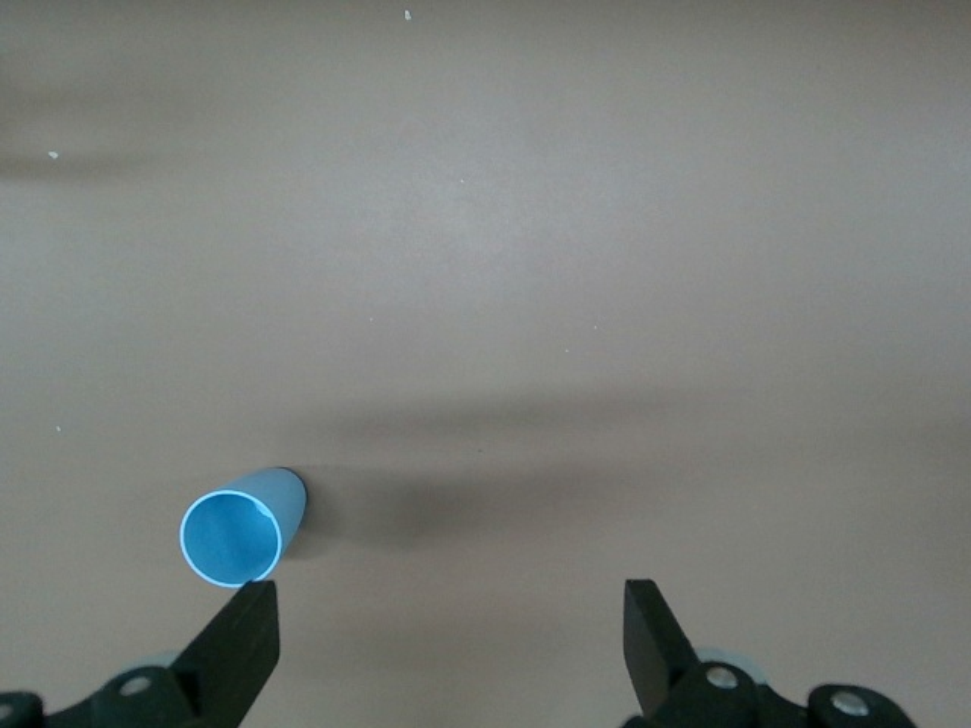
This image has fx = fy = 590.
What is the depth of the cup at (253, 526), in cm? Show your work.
Actual size: about 10.5 cm
Edges: (186, 559), (305, 502)
Size in the image = sqrt((305 - 186)^2 + (559 - 502)^2) = 132 px
Depth = focal length * actual size / size in the image = 590 * 10.5 / 132 = 46.9 cm
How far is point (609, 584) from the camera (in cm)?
57.5
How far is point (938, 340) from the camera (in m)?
0.540
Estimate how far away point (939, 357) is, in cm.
54.3
